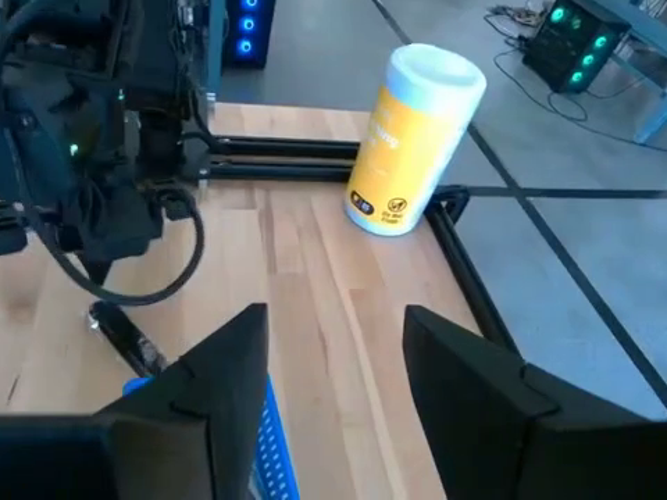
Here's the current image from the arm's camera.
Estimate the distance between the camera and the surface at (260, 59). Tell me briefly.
Looks like 8.2 feet.
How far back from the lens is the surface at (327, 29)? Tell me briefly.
Depth: 10.3 feet.
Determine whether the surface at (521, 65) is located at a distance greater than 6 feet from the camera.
yes
